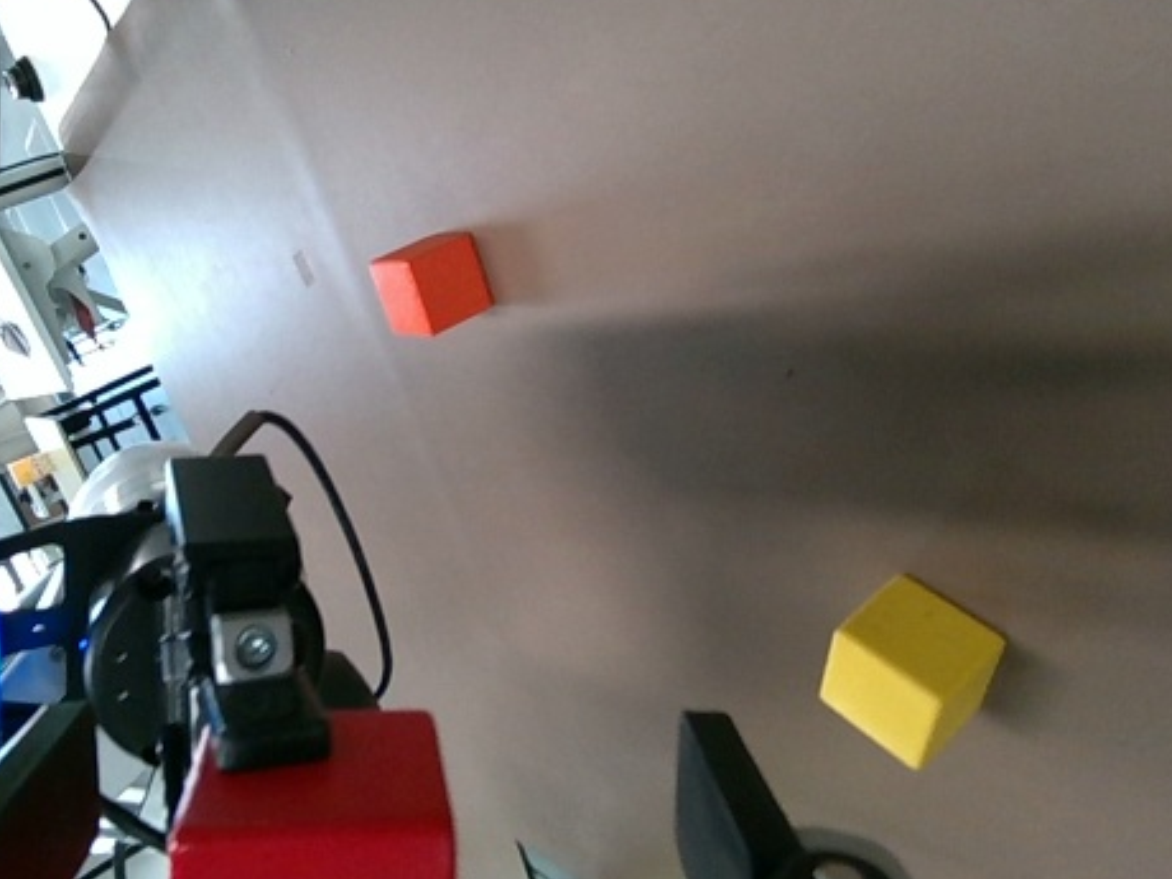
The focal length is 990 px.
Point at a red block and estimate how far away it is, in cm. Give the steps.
Position in the image: (312, 867)
Edges: (171, 845), (452, 845)
Span in pixels = 452 - 171 = 281 px
Real span ≈ 5.4 cm
Distance from the camera = focal length * real span / span in pixels = 990 * 5.4 / 281 = 19.0 cm
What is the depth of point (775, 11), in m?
0.361
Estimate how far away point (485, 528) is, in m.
0.759
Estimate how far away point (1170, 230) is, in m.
0.286
